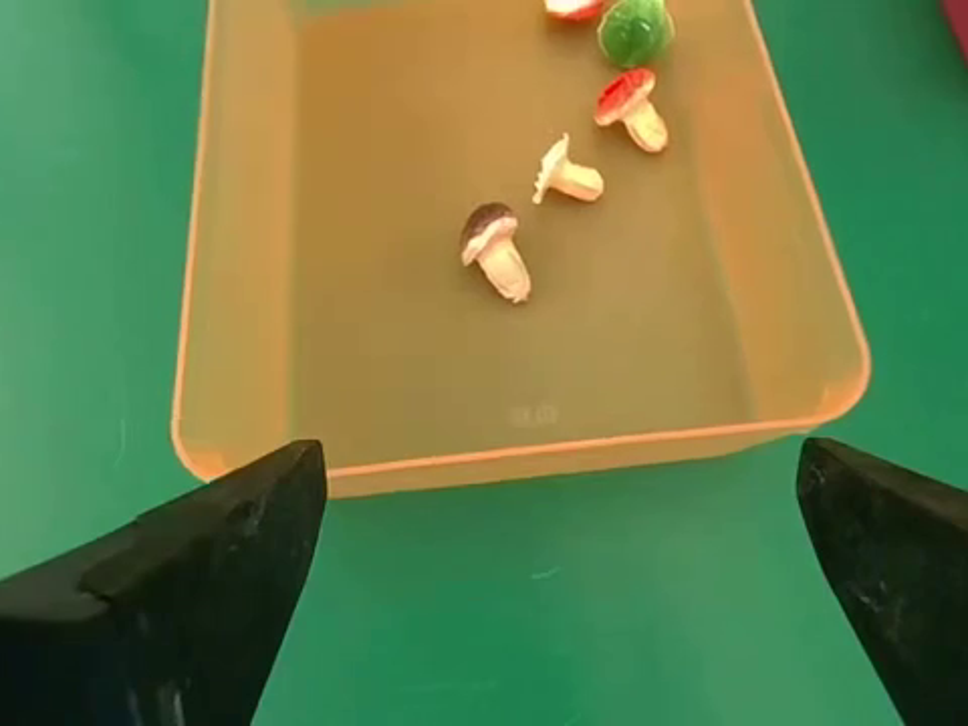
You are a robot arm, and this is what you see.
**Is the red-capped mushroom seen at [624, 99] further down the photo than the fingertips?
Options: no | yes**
no

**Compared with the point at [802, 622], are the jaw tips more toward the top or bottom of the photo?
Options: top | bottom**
top

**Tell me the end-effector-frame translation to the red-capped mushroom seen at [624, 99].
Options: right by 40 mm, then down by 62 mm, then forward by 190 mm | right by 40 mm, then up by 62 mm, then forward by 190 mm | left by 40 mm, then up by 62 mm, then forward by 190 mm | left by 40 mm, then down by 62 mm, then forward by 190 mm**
right by 40 mm, then up by 62 mm, then forward by 190 mm

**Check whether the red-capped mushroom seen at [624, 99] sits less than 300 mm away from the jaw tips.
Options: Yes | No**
Yes

